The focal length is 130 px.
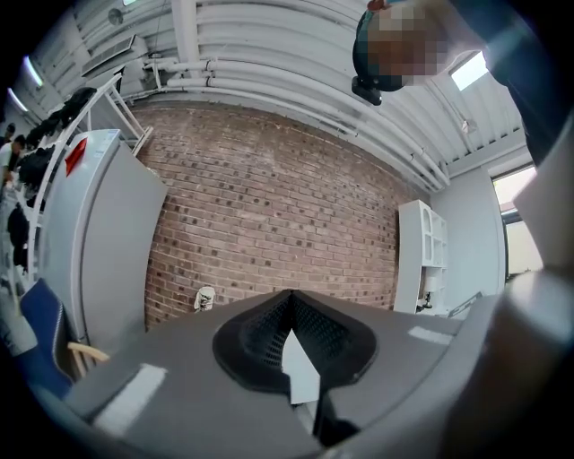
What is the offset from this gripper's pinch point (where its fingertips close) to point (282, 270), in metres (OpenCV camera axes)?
(-0.045, 0.236, 0.770)

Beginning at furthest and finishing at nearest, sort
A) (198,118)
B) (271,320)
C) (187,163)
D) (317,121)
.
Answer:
(317,121), (198,118), (187,163), (271,320)

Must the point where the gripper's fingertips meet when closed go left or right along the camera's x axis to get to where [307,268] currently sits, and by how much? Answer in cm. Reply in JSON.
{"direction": "right", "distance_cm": 12.3}

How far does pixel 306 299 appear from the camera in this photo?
3.52 inches

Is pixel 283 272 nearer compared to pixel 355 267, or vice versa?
pixel 283 272

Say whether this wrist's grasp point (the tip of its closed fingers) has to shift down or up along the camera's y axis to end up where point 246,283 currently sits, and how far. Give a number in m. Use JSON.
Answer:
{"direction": "down", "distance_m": 0.308}

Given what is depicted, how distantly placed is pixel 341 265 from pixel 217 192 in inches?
41.45

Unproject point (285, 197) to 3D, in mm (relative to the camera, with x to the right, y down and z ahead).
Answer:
(-20, -212, 965)

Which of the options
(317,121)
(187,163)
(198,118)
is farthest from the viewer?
(317,121)

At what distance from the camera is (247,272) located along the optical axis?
82.1cm

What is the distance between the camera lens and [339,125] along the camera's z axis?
3.476 ft

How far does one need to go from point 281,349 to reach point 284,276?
82.5 cm

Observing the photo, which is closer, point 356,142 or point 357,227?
point 357,227

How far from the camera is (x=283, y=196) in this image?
96.2 cm

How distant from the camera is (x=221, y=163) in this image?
34.54 inches

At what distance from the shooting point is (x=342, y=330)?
0.055m

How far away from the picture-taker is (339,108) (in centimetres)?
91.7

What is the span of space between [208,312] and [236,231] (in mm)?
823

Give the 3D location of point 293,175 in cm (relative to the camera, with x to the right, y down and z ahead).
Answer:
(4.1, -40.2, 101.3)

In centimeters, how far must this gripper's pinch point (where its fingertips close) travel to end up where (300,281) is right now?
85.4

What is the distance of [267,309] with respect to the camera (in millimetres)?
76

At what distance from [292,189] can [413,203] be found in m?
1.215

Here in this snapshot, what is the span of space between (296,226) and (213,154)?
82.0 centimetres

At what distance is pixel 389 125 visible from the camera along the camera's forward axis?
2.970 ft

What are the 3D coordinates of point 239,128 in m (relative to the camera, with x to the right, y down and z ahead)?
(-0.416, -0.830, 0.960)

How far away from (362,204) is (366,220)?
0.145m

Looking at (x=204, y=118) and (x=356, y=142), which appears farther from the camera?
(x=356, y=142)
